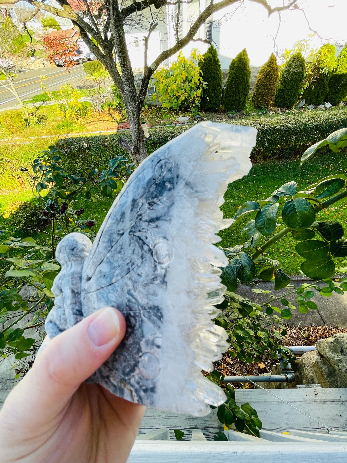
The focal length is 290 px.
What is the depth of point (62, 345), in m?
0.63
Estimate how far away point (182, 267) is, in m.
0.64
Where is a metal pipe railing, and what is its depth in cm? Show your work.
Pixel: (273, 378)
Endpoints: (220, 381), (315, 350)
Size in pixels = √((315 − 220)² + (381 − 350)²) = 100 px
Real size ≈ 45.0 cm
Distance from the camera = focal length × real size ÷ size in pixels = 290 × 45.0 ÷ 100 = 130.5 cm
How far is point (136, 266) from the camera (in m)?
0.65
